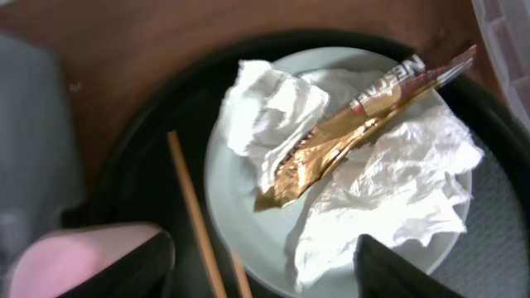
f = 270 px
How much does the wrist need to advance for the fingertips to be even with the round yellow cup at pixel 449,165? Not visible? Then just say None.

None

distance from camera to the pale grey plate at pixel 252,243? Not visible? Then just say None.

218 mm

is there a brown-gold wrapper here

yes

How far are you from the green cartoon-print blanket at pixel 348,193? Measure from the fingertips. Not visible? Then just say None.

None

